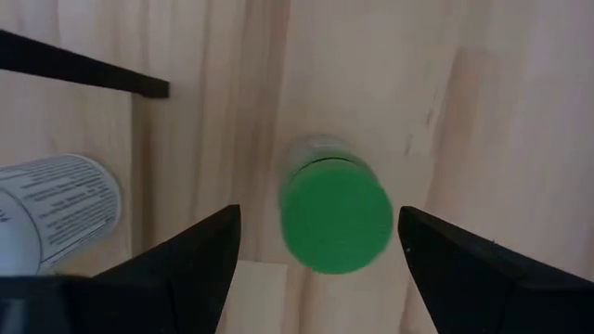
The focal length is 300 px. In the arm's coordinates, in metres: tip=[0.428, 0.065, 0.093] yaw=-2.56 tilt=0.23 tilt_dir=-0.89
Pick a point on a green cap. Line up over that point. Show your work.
Green cap: pixel (335, 218)
Where the gripper would land: (326, 219)
Error right in the picture ≈ 0.004 m
Error up in the picture ≈ 0.000 m
Picture right, in the arm's axes = (cos(yaw), sin(yaw)) = (cos(-2.56), sin(-2.56)) = (-0.836, -0.549)
Picture up, in the arm's axes = (-sin(yaw), cos(yaw)) = (0.549, -0.836)
Move = error right × picture right + error up × picture up = 0.004 × (-0.836, -0.549) + 0.000 × (0.549, -0.836) = (-0.003, -0.002) m
Target = tip + move = (0.428, 0.065) + (-0.003, -0.002) = (0.425, 0.063) m
Length of the move = √((-0.003)² + (-0.002)²) = 0.004 m
Lined up before the move (within 0.02 m)? 0.004 < 0.02, so yes
